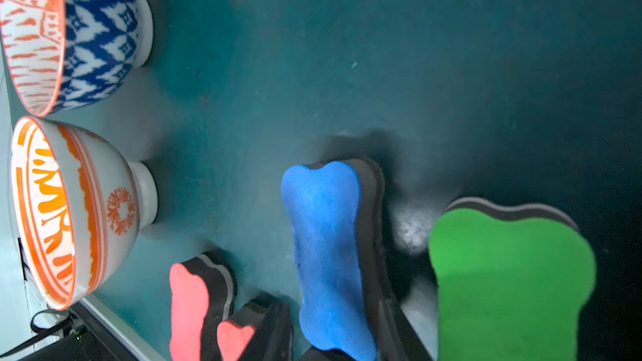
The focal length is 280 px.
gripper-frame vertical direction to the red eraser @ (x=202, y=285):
Down.
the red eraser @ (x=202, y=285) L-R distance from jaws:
Left by 7 centimetres.
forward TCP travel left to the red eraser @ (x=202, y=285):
5 centimetres.
